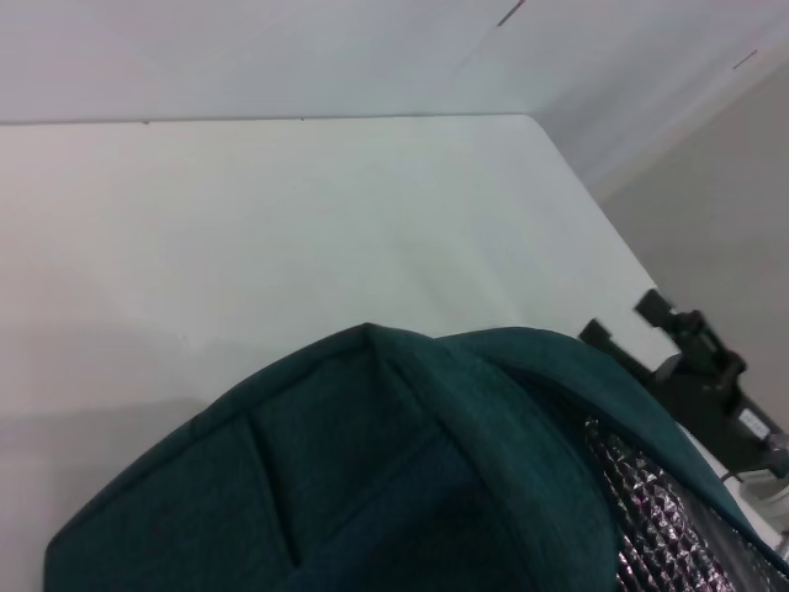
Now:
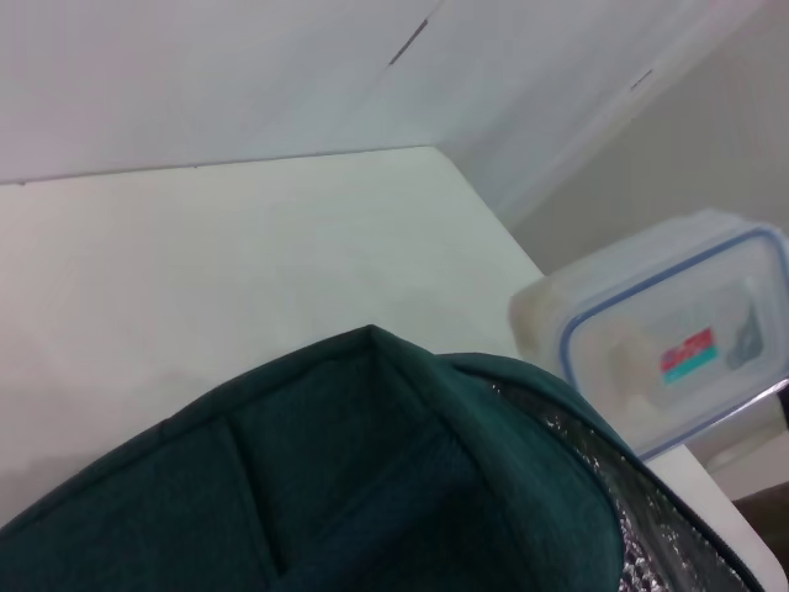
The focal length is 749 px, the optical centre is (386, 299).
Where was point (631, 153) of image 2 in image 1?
[727, 137]
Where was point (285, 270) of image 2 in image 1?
[379, 227]
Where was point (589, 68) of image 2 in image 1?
[695, 44]
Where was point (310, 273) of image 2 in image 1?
[402, 232]
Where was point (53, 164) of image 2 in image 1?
[173, 108]
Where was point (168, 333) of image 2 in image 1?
[270, 277]
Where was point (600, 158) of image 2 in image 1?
[694, 140]
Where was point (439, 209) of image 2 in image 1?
[529, 179]
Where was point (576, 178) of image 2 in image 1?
[666, 159]
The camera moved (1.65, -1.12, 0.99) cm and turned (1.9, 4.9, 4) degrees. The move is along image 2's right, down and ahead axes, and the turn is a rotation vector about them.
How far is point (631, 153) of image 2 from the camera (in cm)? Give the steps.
Same point in image 1: (727, 137)
Lens distortion: small
With the camera's turn undone = (727, 137) rotated by (-1.9, -4.9, -4) degrees = (640, 148)
Disparity in x = 640 - 631 = 9 px, too small to triangulate
Estimated depth ~ 145.0 cm
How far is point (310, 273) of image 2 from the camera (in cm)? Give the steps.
Same point in image 1: (402, 232)
Lens distortion: small
With the camera's turn undone = (402, 232) rotated by (-1.9, -4.9, -4) degrees = (334, 258)
Disparity in x = 334 - 310 = 24 px
Pixels from centre = 334 - 386 = -52 px
Depth = (focal length * move right - pixels from centre * move ahead) / disparity = (749 * 1.65 - (-52) * 0.99) / 24 = (1235.85 - (-51.48)) / 24 = 1287.33 / 24 = 53.6 cm
